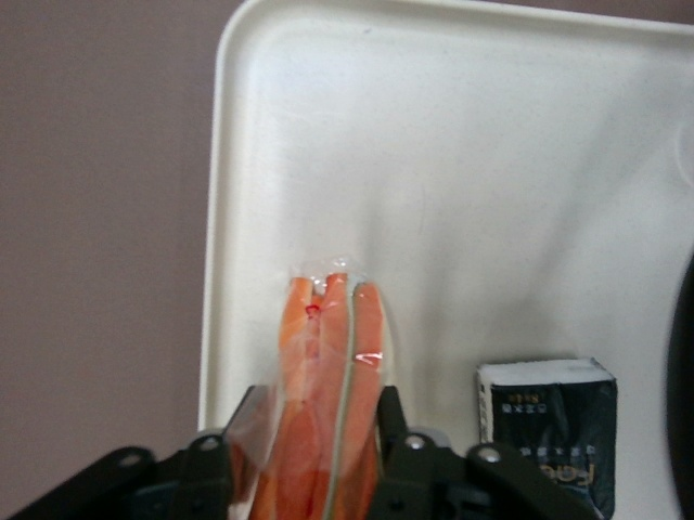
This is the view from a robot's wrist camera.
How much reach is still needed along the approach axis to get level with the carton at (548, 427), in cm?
1.8 centimetres
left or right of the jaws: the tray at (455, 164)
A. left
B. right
B.
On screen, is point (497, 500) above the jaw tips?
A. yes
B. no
B.
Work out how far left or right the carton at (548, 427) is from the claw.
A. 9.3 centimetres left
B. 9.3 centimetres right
B.
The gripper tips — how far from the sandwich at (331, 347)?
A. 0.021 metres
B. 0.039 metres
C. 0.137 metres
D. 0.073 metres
A.
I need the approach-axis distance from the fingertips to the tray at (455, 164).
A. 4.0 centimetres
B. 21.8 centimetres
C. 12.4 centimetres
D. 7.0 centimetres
A.
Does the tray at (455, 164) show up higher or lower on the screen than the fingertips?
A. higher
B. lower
A.
